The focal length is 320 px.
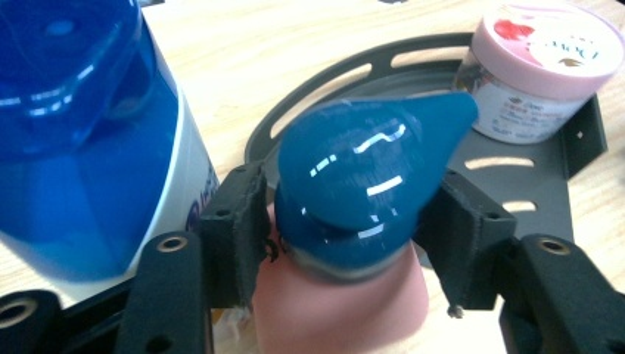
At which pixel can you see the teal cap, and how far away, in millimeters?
(369, 177), 76 millimeters

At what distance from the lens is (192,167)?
86 millimetres

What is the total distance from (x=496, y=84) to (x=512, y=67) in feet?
0.056

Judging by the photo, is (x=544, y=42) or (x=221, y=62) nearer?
(x=544, y=42)

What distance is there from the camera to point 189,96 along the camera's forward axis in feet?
0.920

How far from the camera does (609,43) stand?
218 mm

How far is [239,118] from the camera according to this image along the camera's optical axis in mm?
268

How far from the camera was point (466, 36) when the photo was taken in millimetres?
275

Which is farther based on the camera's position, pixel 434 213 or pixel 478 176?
pixel 478 176

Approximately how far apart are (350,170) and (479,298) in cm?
4.6

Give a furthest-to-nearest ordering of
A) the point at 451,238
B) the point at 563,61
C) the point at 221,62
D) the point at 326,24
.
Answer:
1. the point at 326,24
2. the point at 221,62
3. the point at 563,61
4. the point at 451,238

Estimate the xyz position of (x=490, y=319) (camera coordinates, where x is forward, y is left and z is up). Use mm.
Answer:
(185, -105, -83)

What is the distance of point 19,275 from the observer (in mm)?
193

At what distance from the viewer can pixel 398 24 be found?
35.1cm

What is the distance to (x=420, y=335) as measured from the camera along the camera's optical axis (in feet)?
0.585

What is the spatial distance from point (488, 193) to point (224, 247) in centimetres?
21.8

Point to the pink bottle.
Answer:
[339, 310]

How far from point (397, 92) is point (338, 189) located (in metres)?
0.234

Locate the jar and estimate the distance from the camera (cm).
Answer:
(541, 70), 20.2 cm

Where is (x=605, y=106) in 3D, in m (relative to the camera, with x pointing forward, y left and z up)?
(0.287, -0.267, 0.063)

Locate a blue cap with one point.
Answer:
(74, 133)
